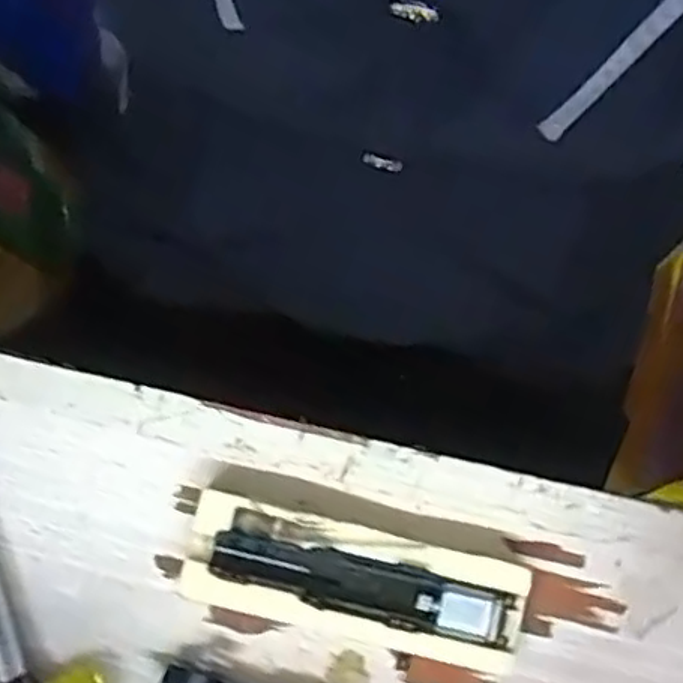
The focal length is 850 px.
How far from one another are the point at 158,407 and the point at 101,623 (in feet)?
0.315

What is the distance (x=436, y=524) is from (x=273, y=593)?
77 mm

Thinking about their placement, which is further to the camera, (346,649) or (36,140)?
(36,140)

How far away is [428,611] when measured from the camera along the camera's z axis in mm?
341

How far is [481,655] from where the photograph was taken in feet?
1.106

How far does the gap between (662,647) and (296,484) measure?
6.66 inches

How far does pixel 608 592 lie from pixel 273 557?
0.475 ft

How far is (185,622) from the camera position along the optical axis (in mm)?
357

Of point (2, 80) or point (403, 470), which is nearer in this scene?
point (403, 470)

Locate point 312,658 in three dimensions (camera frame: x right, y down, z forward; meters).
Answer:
(-0.012, 0.135, 0.358)

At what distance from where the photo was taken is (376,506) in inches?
14.62

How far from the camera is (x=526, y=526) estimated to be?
37.2cm

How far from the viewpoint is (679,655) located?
0.364m

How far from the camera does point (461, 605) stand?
335 mm

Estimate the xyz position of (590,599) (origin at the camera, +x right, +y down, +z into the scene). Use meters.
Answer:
(0.106, 0.111, 0.368)

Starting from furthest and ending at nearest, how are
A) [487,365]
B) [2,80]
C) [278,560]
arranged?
[2,80] → [487,365] → [278,560]

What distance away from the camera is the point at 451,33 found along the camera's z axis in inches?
10.44

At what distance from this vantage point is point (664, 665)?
363 mm

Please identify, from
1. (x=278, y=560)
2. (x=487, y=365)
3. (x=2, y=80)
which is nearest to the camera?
(x=278, y=560)

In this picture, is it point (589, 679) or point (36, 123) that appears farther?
point (36, 123)

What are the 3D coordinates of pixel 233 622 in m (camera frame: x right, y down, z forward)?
(-0.047, 0.121, 0.359)

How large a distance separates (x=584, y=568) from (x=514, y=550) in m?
0.032

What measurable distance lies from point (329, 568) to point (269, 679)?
0.054m
